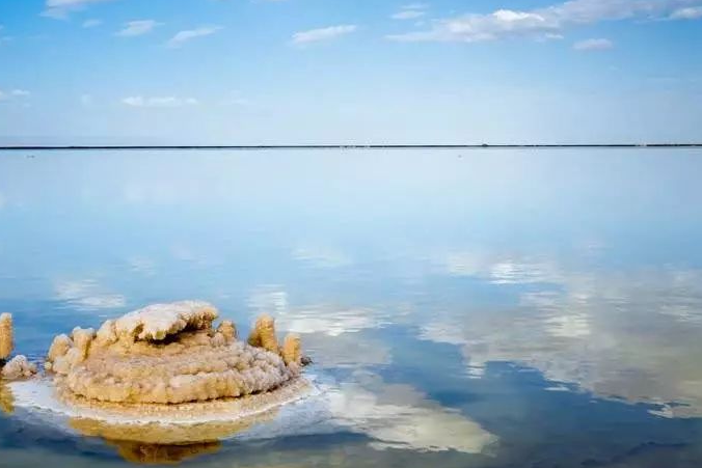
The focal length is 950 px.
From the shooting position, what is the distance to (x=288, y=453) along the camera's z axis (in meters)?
9.84

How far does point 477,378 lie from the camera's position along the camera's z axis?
13.0 m

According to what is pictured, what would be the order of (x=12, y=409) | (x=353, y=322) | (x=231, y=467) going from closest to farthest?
1. (x=231, y=467)
2. (x=12, y=409)
3. (x=353, y=322)

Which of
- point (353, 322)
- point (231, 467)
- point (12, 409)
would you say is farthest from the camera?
point (353, 322)

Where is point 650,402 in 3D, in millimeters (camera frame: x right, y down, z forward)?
(3659, 2063, 11899)

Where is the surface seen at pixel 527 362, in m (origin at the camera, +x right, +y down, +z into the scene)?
(2.53, 1.86, 13.92)

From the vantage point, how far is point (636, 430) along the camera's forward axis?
10.8 meters

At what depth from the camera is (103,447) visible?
9865mm

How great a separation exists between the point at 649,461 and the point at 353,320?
7724 millimetres

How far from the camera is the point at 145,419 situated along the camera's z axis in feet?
35.2

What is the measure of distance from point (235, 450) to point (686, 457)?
4646mm

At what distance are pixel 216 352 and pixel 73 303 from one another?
7026 mm

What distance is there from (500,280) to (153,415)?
12.1 meters

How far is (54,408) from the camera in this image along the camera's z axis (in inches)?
439

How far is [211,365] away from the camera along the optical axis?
1172cm

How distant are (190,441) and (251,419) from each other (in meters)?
1.01

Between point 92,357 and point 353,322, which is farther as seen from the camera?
point 353,322

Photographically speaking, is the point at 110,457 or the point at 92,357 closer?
the point at 110,457

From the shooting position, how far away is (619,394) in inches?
481

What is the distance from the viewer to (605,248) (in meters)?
27.0

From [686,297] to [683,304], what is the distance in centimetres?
86

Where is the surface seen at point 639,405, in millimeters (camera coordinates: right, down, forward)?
(3482, 2078, 11763)
